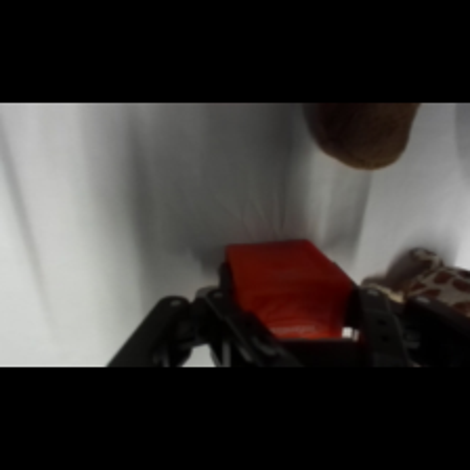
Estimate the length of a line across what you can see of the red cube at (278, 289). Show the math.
True span ≈ 5.4 cm
Edges: (233, 289), (351, 289)
Span in the image = 351 - 233 = 118 px
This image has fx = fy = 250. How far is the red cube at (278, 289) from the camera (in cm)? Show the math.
Depth = focal length × true span / span in the image = 250 × 5.4 / 118 = 11.4 cm
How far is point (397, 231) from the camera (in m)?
0.168
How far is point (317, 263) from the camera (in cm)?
12.9
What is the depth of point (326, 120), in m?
0.114
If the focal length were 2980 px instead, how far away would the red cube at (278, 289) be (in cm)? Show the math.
Depth = focal length × true span / span in the image = 2980 × 5.4 / 118 = 136.4 cm
